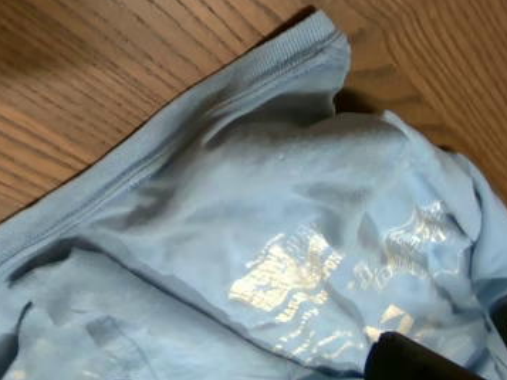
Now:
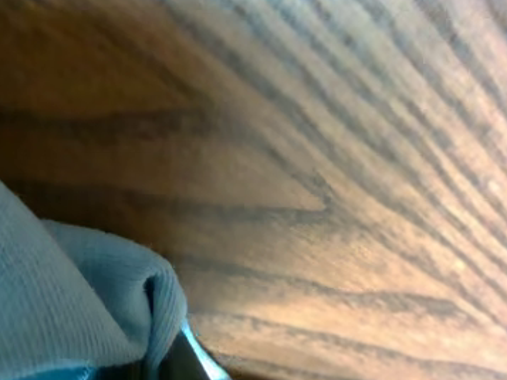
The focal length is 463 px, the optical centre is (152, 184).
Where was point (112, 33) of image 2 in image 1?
[407, 79]
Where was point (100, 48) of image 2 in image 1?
[403, 83]
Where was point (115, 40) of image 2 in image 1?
[407, 80]
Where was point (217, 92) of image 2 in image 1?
[423, 92]
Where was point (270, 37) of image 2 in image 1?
[437, 77]
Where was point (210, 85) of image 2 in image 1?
[422, 90]
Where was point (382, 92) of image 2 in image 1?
[458, 89]
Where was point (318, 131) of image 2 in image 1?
[443, 100]
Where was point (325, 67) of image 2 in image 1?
[447, 83]
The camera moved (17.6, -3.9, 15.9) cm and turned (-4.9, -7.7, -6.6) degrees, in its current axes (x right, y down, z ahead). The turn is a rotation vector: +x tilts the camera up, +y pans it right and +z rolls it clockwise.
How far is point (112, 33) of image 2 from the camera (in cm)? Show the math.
Same point in image 1: (407, 79)
Lens distortion: small
Corrected for the turn = (407, 79) rotated by (4.9, 7.7, 6.6) degrees = (517, 62)
Parallax in x = 517 − 112 = 405 px
Pixels from centre = 517 − 152 = 365 px
Depth = (focal length × move right − pixels from centre × move ahead) / parallax = (463 × 17.6 − 365 × 15.9) / 405 = (8148.8 − 5803.5) / 405 = 2345.3 / 405 = 5.8 cm
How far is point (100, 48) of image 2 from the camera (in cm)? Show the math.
Same point in image 1: (403, 83)
Lens distortion: small
Corrected for the turn = (403, 83) rotated by (4.9, 7.7, 6.6) degrees = (511, 66)
Parallax in x = 511 − 100 = 411 px
Pixels from centre = 511 − 152 = 359 px
Depth = (focal length × move right − pixels from centre × move ahead) / parallax = (463 × 17.6 − 359 × 15.9) / 411 = (8148.8 − 5708.1) / 411 = 2440.7 / 411 = 5.9 cm
